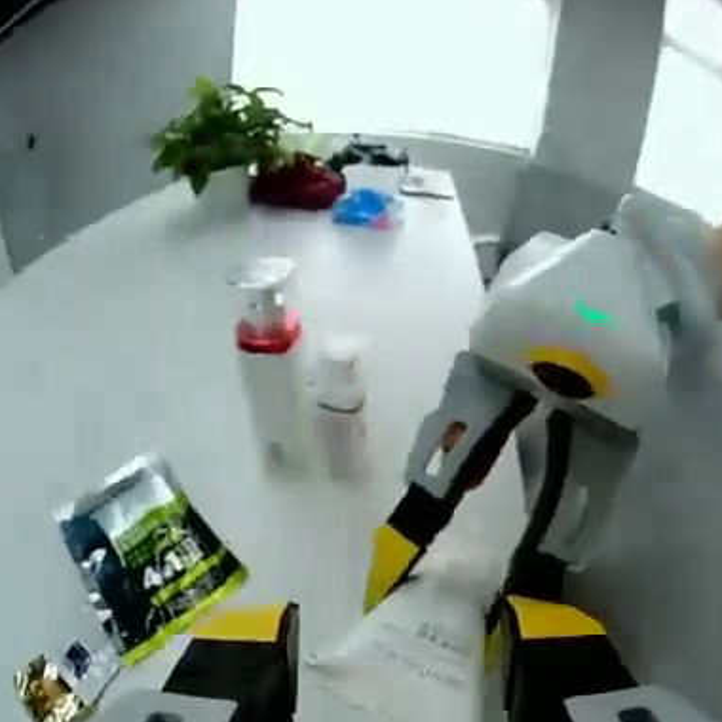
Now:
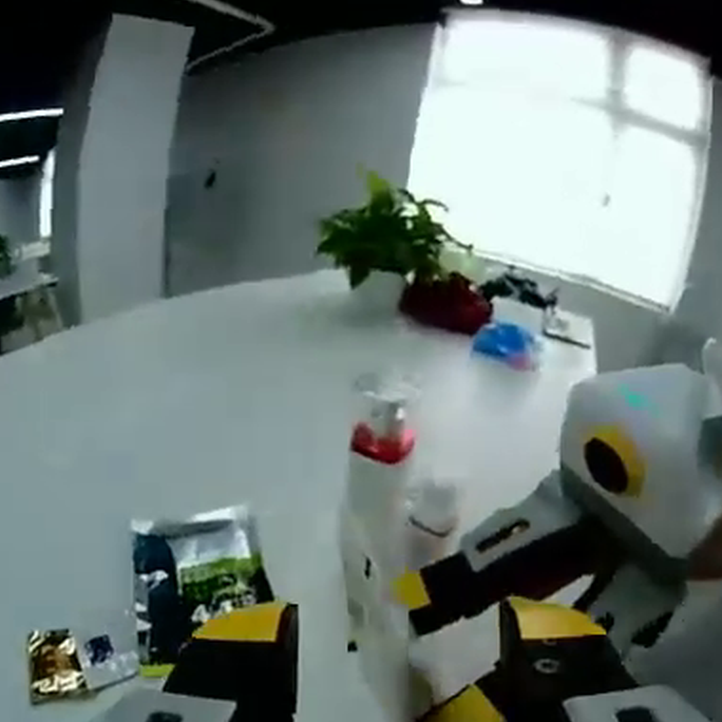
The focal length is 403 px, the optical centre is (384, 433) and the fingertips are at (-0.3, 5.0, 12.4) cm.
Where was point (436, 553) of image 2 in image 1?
[352, 435]
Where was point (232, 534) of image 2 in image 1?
[149, 482]
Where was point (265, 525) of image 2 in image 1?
[177, 460]
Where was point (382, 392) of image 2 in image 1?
[254, 280]
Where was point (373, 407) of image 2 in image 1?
[249, 299]
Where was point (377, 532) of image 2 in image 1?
[287, 426]
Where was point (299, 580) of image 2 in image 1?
[228, 503]
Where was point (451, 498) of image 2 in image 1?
[352, 370]
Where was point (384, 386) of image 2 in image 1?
[254, 273]
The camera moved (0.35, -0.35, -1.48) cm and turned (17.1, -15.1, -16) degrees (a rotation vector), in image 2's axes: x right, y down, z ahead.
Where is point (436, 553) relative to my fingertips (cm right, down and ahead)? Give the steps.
In image 1: (352, 435)
Lens distortion: too large to triangulate
Depth ≈ 27.2 cm
Right of the camera ≈ 3.6 cm
Down from the camera ≈ 8.4 cm
Offset = (right, down, depth) - fingertips = (3.6, 8.4, 27.2) - (-0.3, 5.0, 12.4) = (3.9, 3.4, 14.8) cm
Between the fingers? no
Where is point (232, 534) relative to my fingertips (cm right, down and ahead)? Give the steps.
In image 1: (149, 482)
Lens distortion: too large to triangulate
Depth ≈ 33.7 cm
Right of the camera ≈ -13.7 cm
Down from the camera ≈ 9.1 cm
Offset = (right, down, depth) - fingertips = (-13.7, 9.1, 33.7) - (-0.3, 5.0, 12.4) = (-13.4, 4.1, 21.3) cm
Between the fingers? no
